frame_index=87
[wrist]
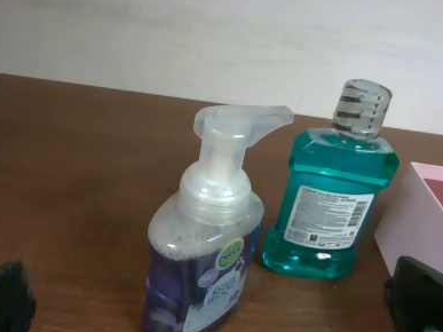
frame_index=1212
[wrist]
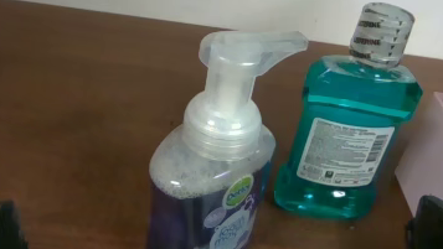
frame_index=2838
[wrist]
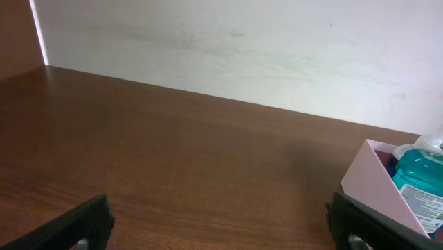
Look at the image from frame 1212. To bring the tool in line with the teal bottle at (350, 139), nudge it right.
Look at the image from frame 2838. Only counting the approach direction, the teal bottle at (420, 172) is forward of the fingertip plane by 4.9 inches.
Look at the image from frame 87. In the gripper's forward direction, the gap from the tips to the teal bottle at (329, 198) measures 6.2 inches.
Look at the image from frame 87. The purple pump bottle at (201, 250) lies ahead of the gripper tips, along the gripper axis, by 3.5 inches.
